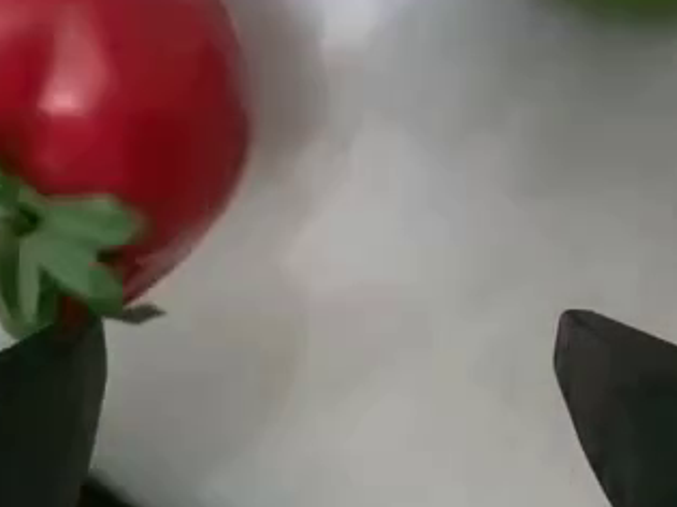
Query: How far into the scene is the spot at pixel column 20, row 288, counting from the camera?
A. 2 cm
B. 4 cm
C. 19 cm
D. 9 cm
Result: D. 9 cm
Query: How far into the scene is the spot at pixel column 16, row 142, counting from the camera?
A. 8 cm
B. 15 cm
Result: A. 8 cm
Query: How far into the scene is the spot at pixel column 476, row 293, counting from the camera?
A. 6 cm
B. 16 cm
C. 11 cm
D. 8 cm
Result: B. 16 cm
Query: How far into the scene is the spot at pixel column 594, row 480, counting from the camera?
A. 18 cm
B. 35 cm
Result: A. 18 cm
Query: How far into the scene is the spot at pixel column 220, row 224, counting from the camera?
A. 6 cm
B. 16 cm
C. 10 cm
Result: B. 16 cm
